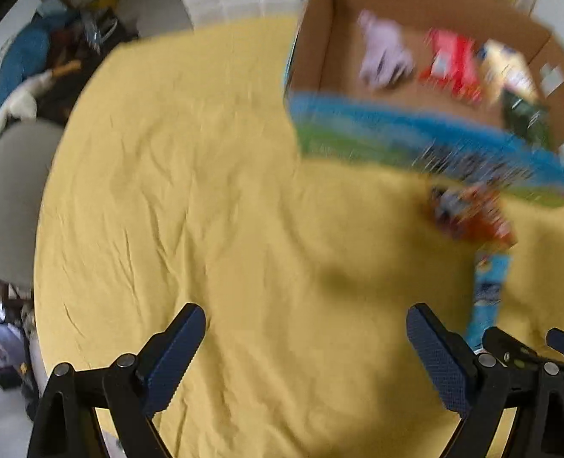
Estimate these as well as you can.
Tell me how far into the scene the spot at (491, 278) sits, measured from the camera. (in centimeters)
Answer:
approx. 18.7 cm
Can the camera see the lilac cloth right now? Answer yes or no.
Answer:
yes
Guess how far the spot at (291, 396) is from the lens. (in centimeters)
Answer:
approx. 22.3 cm
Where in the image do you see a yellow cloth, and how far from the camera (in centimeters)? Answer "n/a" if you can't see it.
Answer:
(201, 196), 26.8 cm
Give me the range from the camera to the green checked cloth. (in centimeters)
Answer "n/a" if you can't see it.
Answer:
n/a
